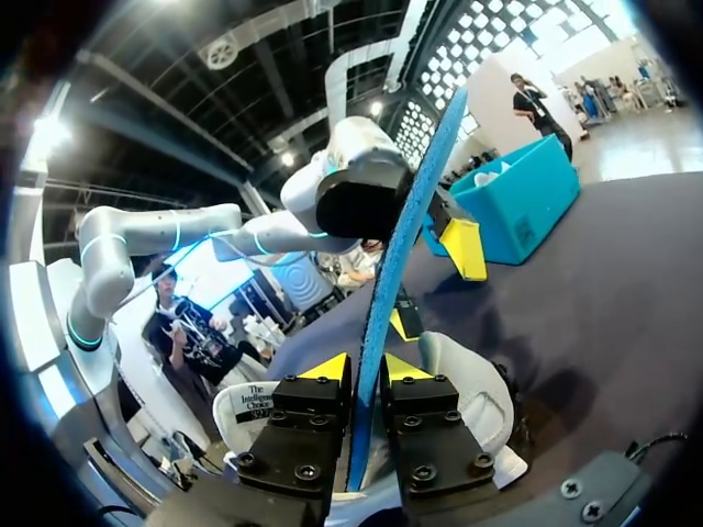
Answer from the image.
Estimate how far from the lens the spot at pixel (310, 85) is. Around 4058 mm.
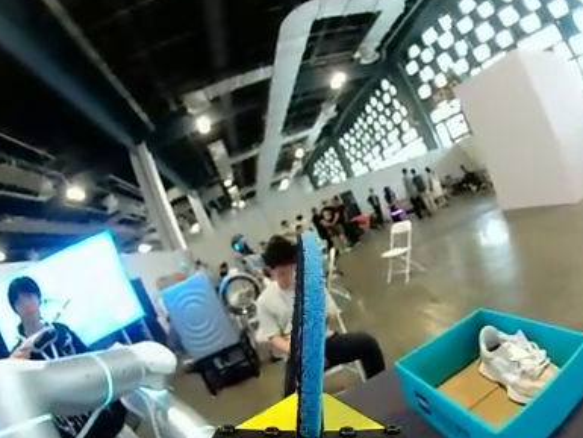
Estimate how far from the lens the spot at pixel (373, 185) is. Around 7542 mm.
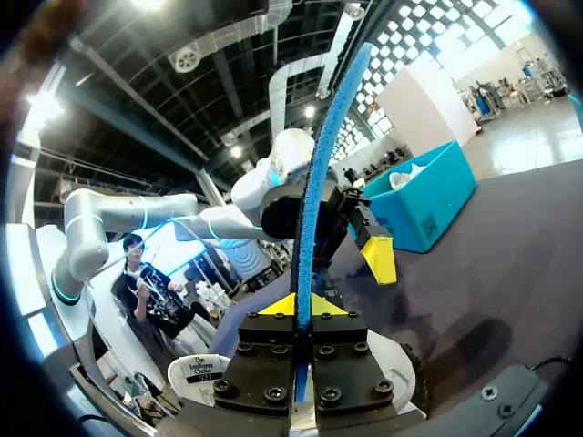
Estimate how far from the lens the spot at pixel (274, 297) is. Around 650 mm.
